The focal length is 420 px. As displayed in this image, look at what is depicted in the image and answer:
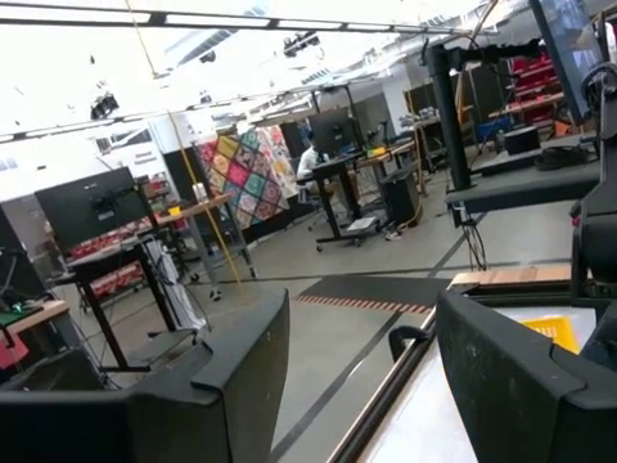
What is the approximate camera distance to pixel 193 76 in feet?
17.287

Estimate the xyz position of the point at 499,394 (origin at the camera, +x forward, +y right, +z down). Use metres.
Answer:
(0.073, 0.035, 0.029)

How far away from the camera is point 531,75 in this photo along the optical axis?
190.80 inches

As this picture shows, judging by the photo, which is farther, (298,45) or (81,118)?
(298,45)

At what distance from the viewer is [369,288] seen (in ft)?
10.620

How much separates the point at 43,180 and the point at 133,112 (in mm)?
1244

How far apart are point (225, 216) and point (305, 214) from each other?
67.78 inches

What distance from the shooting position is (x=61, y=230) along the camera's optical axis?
2723 mm

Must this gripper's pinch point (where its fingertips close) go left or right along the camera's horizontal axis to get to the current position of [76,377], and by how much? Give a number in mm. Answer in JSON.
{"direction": "left", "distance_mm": 1218}

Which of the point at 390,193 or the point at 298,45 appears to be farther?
the point at 298,45

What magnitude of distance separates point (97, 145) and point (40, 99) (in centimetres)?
70.6

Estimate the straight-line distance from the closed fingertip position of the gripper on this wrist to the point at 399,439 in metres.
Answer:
0.509

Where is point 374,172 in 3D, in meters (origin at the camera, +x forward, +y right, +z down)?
(4.761, 0.763, -0.670)

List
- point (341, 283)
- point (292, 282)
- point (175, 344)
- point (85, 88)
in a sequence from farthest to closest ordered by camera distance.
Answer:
point (85, 88)
point (292, 282)
point (341, 283)
point (175, 344)

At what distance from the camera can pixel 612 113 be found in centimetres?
35.8

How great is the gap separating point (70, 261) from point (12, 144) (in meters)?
2.320

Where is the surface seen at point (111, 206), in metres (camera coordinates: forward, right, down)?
(2.909, -1.352, -0.171)

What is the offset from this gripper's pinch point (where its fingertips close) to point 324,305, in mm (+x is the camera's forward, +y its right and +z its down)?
(3129, 113, 555)

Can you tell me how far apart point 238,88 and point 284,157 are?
1191 millimetres

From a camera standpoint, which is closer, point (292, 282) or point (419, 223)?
point (292, 282)

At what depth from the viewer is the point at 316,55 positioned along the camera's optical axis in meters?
5.617

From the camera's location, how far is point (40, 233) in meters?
3.837

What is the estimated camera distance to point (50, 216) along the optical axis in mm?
2695

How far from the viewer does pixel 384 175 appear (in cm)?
481.1

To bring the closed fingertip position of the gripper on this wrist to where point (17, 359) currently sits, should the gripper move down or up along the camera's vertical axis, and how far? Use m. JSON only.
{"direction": "down", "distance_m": 0.681}

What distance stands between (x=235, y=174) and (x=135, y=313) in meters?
2.372

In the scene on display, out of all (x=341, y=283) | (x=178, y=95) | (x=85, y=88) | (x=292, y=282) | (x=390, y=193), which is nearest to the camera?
(x=341, y=283)
